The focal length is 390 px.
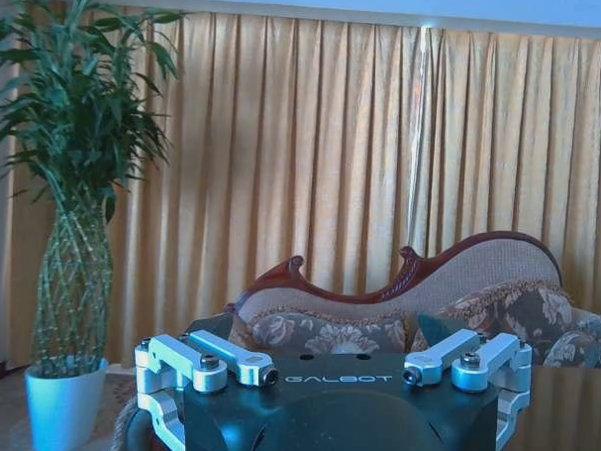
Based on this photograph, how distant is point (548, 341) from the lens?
5.322 feet

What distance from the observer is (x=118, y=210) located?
2.45 meters

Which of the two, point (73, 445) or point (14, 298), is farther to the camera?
point (14, 298)

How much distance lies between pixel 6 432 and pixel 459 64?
322.4cm

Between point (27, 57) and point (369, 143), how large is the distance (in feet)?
5.91

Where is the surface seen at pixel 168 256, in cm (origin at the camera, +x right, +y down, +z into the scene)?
(-83.0, 19.4, 246.7)

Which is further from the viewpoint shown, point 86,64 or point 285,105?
point 285,105

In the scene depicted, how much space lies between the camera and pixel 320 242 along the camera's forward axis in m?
2.48

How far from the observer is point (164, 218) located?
2464mm

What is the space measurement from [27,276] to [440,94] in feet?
9.39

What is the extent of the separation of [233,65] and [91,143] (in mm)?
1107

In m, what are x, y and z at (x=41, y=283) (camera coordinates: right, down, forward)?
(-1.120, 0.253, 1.685)

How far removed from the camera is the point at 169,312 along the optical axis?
8.092ft

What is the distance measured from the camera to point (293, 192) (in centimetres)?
248.8

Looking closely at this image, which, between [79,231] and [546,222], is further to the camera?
[546,222]

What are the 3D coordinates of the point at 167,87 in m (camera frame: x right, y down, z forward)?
(-0.828, -0.859, 2.446)

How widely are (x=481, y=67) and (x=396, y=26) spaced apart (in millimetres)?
619

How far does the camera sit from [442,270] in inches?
76.85

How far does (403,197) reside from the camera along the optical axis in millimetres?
2476

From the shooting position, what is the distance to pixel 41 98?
5.415 feet

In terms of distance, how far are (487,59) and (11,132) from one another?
268.2 centimetres
